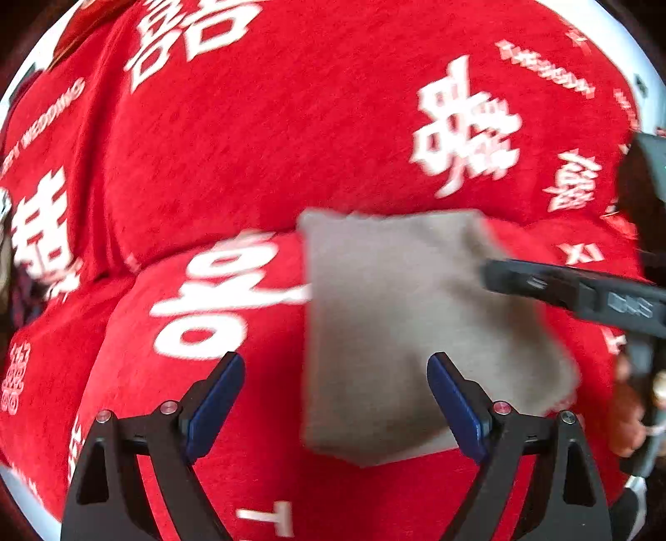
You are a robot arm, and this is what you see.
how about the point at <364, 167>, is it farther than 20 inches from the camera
no
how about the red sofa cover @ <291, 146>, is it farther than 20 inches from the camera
no
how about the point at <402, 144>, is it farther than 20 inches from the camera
no
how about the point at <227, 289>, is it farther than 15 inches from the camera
no
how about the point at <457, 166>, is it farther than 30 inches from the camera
no
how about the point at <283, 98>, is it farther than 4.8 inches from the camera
yes
